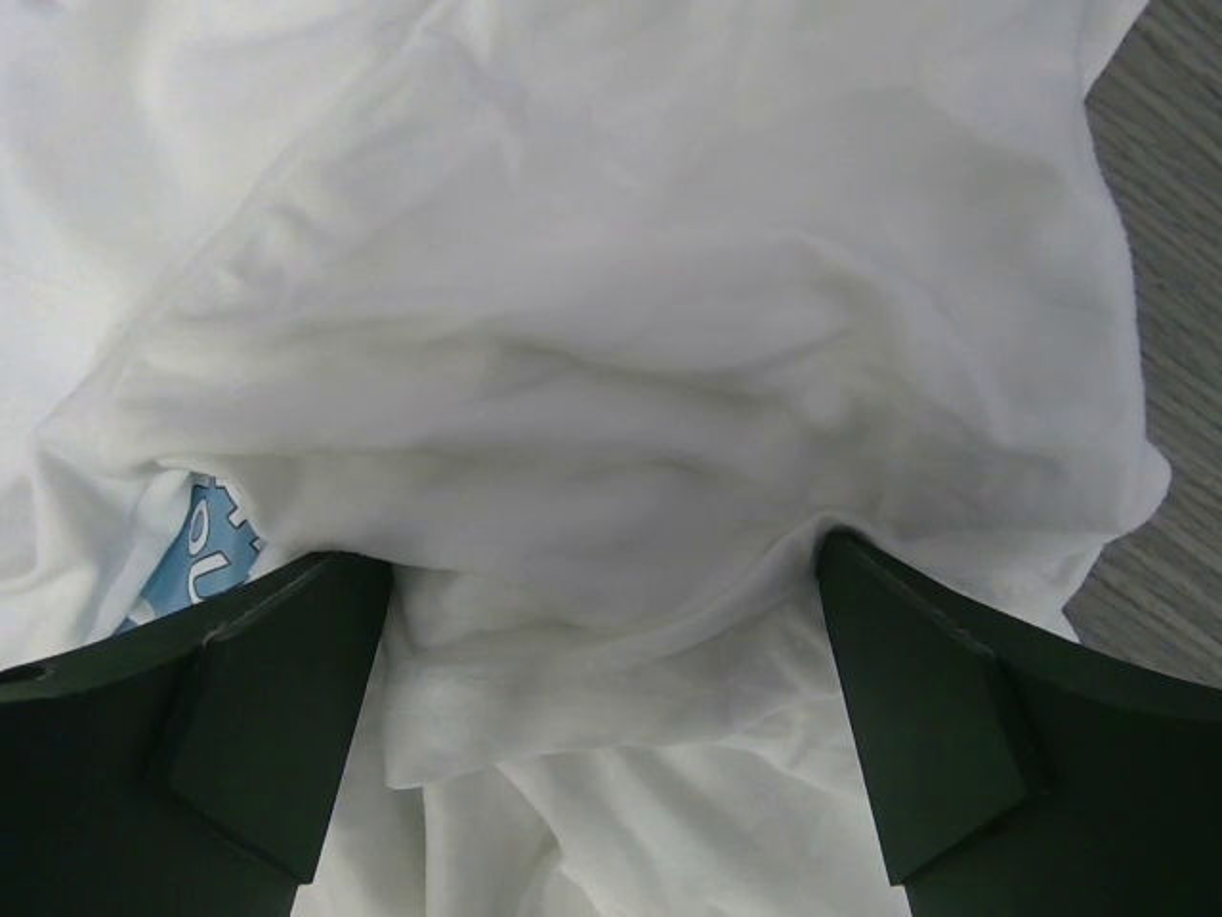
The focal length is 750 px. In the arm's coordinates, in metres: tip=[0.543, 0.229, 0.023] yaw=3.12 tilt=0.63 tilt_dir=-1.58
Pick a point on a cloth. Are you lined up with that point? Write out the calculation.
Cloth: at (558, 306)
Where the gripper would land if it went straight down: (599, 547)
Offset right in the picture ≈ -0.007 m
Offset up in the picture ≈ 0.049 m
Picture right, in the arm's axes = (cos(yaw), sin(yaw)) = (cos(3.12), sin(3.12)) = (-1.000, 0.022)
Picture up, in the arm's axes = (-sin(yaw), cos(yaw)) = (-0.022, -1.000)
Move = offset right × picture right + offset up × picture up = -0.007 × (-1.000, 0.022) + 0.049 × (-0.022, -1.000) = (0.006, -0.049) m
Goal = tip + move = (0.543, 0.229) + (0.006, -0.049) = (0.549, 0.180) m
Length of the move = √(0.006² + (-0.049)²) = 0.049 m
Lined up (within 0.02 m)? 0.049 ≥ 0.02, so no
